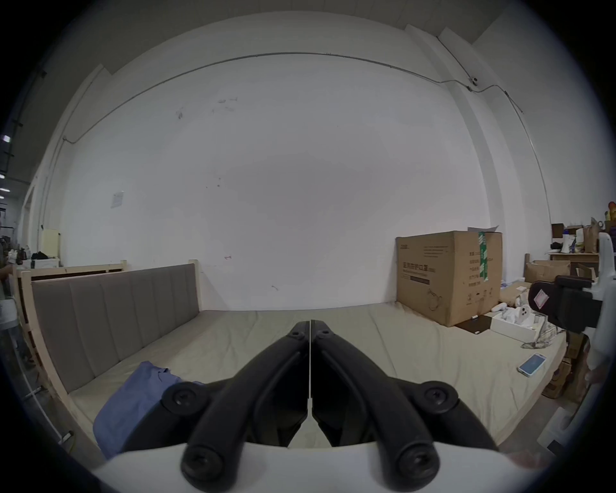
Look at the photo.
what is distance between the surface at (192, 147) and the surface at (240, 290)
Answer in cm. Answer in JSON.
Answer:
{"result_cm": 128.1}
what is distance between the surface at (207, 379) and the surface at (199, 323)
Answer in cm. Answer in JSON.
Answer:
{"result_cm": 58.9}
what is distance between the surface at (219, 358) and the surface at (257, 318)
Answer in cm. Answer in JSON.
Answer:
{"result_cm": 48.4}
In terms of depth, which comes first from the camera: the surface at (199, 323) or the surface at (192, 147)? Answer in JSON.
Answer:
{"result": "surface at (199, 323)"}
